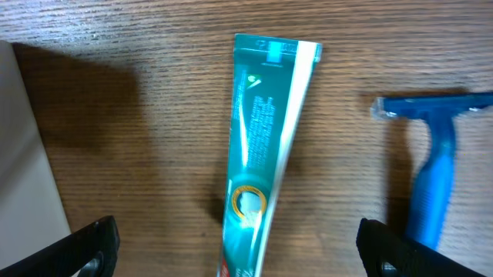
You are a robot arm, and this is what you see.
Question: Say how far the tool tip is from the blue razor. (Unit: inches) Format: JSON
Answer: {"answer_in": 3}

Question: quick check: the teal toothpaste tube left or right of the tool tip
Format: JSON
Answer: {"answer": "right"}

Question: For the hand to aim right at the teal toothpaste tube, up or down according to its camera? Format: JSON
Answer: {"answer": "up"}

